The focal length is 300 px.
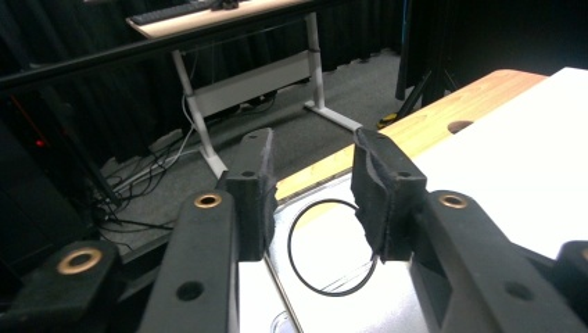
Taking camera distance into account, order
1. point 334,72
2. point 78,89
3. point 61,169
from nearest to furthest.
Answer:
point 61,169
point 78,89
point 334,72

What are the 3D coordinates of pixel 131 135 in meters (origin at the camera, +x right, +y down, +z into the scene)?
(-0.941, -0.182, 1.733)

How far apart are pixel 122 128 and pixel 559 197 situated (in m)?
1.883

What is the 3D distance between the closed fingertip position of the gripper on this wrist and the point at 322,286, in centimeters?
16.9

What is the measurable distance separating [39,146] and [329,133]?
129.3 cm

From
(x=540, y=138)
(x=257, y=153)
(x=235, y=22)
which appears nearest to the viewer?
(x=257, y=153)

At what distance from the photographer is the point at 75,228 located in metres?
1.165

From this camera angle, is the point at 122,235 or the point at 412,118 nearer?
the point at 412,118

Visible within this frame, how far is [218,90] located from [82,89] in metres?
0.656

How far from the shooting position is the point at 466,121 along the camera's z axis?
0.453m

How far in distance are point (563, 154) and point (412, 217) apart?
0.376 meters

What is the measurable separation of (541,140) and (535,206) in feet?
0.411

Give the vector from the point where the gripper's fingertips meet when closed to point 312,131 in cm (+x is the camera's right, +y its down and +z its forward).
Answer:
(10.0, -20.9, 163.8)

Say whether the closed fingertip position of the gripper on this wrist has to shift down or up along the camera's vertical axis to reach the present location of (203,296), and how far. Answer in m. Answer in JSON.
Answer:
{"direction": "down", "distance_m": 0.020}

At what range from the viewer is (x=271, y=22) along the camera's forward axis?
0.967 m

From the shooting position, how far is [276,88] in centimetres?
175.9

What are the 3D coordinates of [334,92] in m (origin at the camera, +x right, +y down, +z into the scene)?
(0.288, -0.521, 2.104)

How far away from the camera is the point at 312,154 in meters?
1.563

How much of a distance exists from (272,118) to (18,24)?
1287 mm

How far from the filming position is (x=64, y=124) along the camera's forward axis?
1.034 m

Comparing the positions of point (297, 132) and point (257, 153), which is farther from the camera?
point (297, 132)

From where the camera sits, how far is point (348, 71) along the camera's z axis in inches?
94.35

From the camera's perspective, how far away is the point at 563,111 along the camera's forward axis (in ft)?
1.336

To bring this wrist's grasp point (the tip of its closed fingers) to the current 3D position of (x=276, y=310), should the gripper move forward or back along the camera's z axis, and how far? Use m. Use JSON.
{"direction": "forward", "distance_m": 0.132}

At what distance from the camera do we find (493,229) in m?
0.065

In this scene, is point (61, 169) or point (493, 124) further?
point (61, 169)

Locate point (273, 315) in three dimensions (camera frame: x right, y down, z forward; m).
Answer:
(-0.016, 0.119, 0.239)
